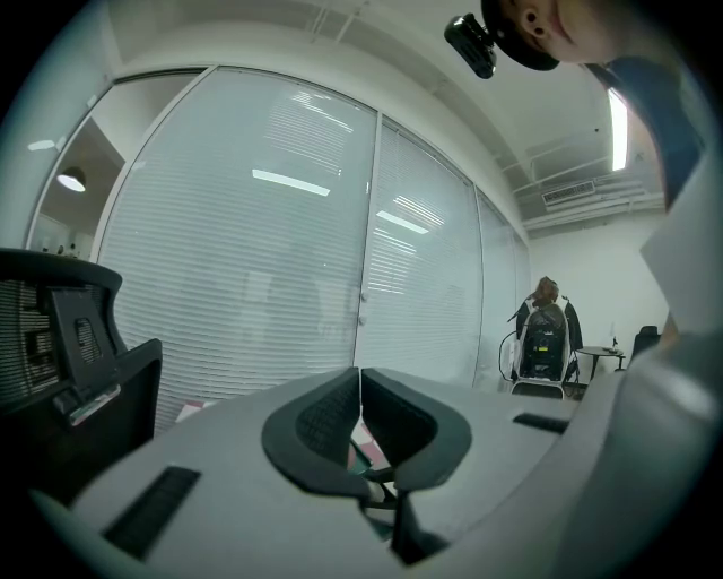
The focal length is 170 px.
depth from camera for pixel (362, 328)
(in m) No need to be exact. 0.70 m
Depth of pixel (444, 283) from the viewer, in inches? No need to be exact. 39 in
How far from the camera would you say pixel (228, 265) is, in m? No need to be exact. 0.48 m
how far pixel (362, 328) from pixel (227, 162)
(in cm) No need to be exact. 86 cm
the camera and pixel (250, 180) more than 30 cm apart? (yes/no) yes
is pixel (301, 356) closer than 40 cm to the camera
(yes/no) no
